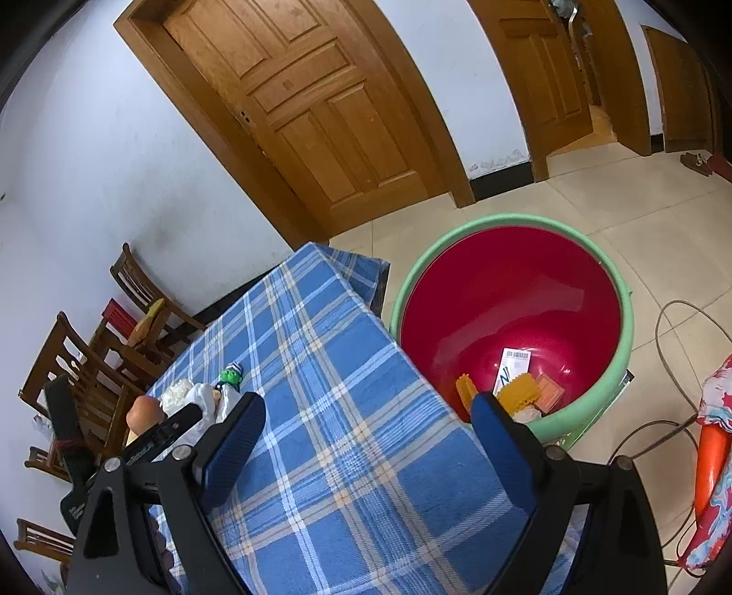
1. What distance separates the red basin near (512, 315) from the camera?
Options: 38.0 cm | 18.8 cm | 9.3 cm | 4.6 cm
38.0 cm
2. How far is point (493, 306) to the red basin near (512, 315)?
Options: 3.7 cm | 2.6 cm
3.7 cm
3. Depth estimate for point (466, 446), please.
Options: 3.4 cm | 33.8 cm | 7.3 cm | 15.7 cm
15.7 cm
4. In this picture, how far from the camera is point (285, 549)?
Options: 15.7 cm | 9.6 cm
15.7 cm
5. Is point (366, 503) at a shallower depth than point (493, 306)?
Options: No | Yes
Yes
